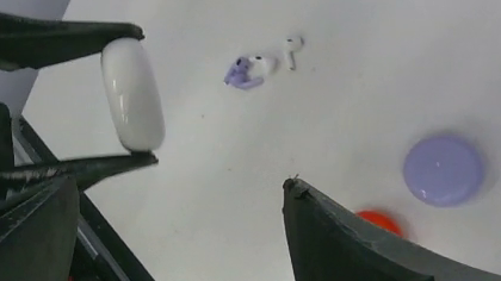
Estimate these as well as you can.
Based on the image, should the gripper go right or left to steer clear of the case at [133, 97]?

Right

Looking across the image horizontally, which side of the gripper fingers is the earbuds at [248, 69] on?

Right

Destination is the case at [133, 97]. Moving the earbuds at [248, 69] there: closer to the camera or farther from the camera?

Closer

